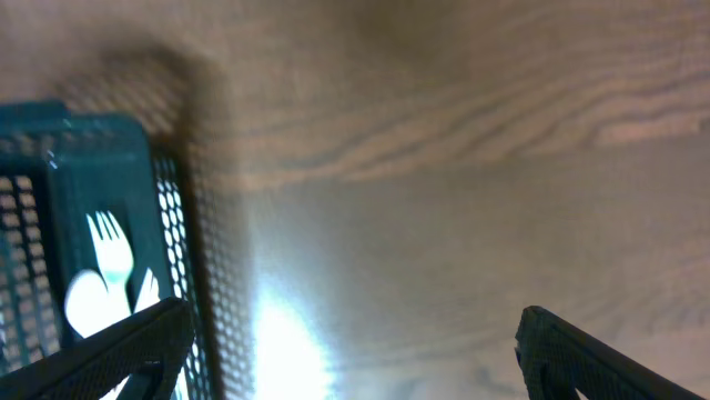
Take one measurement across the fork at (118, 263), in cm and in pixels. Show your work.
Real size: about 2.6 cm
Edges: (99, 268), (132, 260)
Size in the image = sqrt((132 - 99)^2 + (268 - 260)^2) = 34 px
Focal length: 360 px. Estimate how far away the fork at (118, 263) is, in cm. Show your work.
Distance = focal length * real size / size in the image = 360 * 2.6 / 34 = 27.5 cm
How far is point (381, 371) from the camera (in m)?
0.31
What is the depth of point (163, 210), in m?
0.23
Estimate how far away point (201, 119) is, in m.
0.29
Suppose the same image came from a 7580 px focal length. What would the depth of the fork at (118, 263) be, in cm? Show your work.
Distance = focal length * real size / size in the image = 7580 * 2.6 / 34 = 579.6 cm
